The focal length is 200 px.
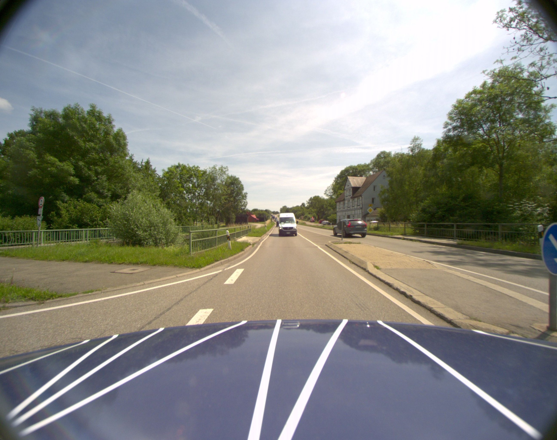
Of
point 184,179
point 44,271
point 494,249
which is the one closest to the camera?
point 44,271

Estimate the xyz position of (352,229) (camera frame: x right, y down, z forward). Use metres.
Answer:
(5.74, 0.59, 15.47)

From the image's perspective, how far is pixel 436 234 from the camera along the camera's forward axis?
15800 millimetres

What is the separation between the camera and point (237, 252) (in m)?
9.25

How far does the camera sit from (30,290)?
4.68 m

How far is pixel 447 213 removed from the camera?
50.4ft

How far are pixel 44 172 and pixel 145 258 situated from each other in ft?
62.4

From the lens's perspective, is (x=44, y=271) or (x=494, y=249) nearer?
(x=44, y=271)

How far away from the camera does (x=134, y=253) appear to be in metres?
8.40

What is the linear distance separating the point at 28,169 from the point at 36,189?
3475 millimetres

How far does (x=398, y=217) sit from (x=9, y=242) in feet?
134

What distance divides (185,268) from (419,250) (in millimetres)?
11069

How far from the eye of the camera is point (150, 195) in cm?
2513

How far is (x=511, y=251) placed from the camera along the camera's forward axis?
8.00 m

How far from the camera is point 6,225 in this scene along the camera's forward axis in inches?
545

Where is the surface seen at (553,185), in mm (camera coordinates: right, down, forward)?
(27042, -3585, 19307)

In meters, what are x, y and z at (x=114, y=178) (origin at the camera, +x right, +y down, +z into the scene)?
(-19.65, -5.20, 23.26)

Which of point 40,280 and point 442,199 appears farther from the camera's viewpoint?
point 442,199

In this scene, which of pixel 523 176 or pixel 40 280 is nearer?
pixel 40 280

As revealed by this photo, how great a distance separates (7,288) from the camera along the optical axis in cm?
422

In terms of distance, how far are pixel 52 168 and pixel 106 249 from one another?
16.1m

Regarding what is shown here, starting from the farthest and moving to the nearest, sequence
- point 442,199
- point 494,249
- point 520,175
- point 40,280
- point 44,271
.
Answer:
point 520,175 > point 442,199 > point 494,249 > point 44,271 > point 40,280

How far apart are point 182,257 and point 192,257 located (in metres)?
0.58
